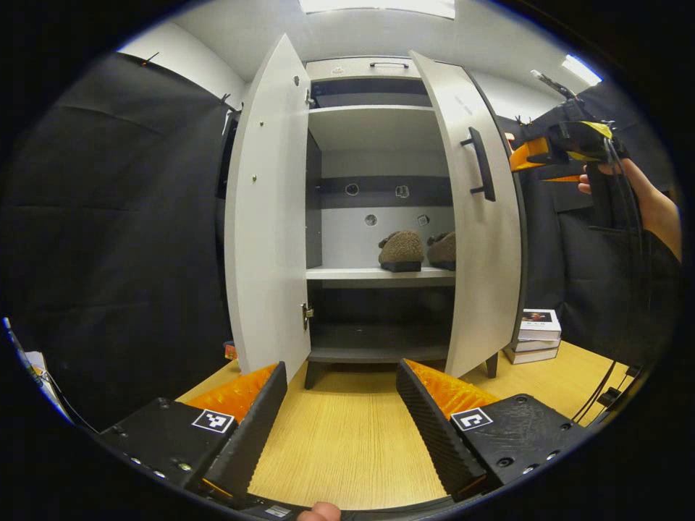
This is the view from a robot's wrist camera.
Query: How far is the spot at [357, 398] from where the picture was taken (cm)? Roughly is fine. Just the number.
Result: 39
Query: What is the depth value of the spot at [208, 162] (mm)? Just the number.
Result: 783
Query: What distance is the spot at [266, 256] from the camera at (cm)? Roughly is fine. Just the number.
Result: 30
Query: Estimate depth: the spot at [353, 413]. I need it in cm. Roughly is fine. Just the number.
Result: 34
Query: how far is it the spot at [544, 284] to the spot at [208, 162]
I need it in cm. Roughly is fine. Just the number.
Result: 166
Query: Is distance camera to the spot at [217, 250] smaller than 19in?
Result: no
